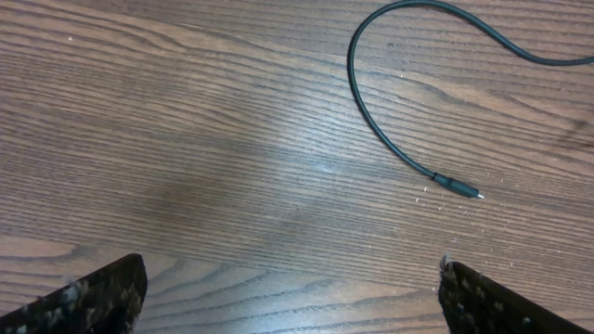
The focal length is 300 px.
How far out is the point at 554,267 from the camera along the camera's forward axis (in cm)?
24.6

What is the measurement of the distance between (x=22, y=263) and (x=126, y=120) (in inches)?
4.81

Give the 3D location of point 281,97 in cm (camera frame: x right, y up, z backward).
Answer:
(-1.2, 5.0, -21.8)

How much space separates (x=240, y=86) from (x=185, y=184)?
0.262ft

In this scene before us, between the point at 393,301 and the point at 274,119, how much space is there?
0.551ft

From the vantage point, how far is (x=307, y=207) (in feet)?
0.733

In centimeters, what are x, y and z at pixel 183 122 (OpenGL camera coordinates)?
(-8.1, 3.2, -21.2)

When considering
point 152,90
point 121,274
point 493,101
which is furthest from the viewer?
point 493,101

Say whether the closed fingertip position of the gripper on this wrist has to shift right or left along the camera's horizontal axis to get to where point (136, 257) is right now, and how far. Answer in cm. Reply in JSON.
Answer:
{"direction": "left", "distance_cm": 4.8}

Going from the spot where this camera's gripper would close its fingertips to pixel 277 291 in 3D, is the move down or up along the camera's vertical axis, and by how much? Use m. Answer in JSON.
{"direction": "down", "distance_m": 0.059}

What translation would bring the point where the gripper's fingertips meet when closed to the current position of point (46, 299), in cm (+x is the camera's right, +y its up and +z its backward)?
(-5.3, 0.6, 3.2)

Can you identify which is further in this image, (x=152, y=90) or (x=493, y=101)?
(x=493, y=101)

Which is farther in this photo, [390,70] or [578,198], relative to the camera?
[578,198]

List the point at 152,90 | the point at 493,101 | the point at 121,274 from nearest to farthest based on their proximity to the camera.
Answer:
the point at 121,274, the point at 152,90, the point at 493,101

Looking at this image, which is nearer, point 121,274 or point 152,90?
point 121,274

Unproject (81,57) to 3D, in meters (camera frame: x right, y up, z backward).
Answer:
(-0.148, 0.075, -0.203)

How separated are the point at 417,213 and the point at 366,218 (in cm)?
4.1

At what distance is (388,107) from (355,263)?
120 millimetres

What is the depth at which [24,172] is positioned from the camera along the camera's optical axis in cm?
20.3

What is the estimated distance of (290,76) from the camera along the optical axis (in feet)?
0.713

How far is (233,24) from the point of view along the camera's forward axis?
0.212 meters

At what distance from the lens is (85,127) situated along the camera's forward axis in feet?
0.674

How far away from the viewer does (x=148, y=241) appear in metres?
0.213

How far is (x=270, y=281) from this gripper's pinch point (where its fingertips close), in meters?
0.139

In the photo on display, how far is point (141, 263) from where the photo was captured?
9.4cm

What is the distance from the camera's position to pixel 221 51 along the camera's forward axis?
212 mm

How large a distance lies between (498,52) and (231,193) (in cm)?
23.2
